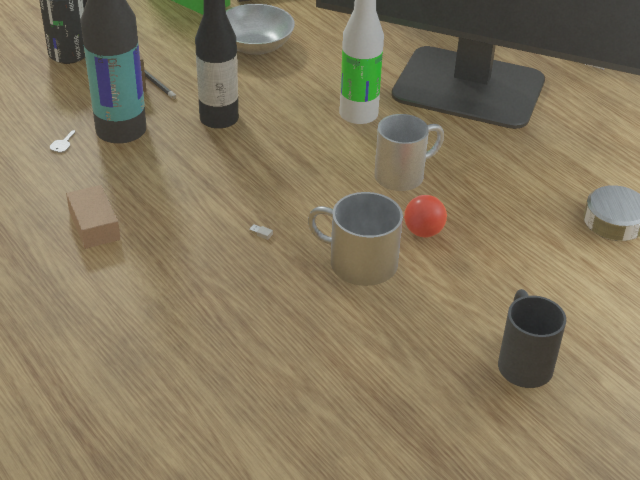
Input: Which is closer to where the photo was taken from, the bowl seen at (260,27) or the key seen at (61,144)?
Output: The key is closest.
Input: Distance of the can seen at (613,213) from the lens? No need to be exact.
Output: 1.5 metres.
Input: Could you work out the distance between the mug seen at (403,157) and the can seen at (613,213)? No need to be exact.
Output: Around 0.3 metres, point to point.
